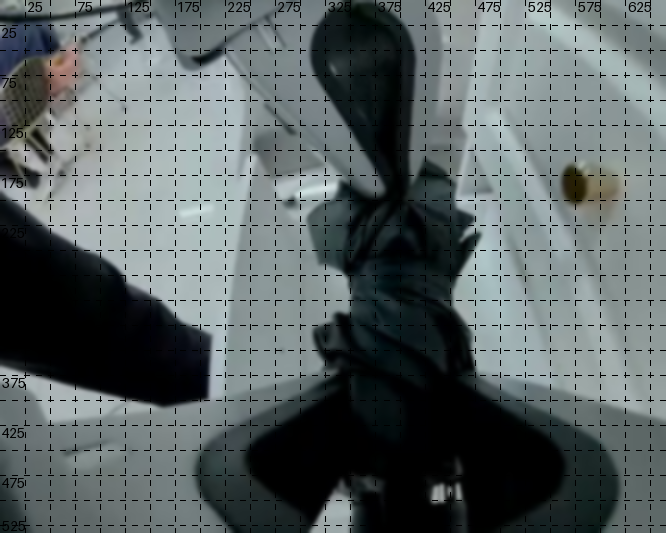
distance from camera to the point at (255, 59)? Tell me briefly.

0.090 meters, roughly.

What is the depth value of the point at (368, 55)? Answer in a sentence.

It's roughly 0.106 meters from the lens.

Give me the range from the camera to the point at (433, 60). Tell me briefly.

0.107 meters from the camera.

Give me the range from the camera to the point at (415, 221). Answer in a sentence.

It's about 0.122 meters away.

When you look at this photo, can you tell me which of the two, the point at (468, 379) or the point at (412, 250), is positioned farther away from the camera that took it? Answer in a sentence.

I think the point at (412, 250).

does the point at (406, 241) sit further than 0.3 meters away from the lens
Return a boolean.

false

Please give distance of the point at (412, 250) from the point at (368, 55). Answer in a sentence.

That's roughly 0.093 meters.

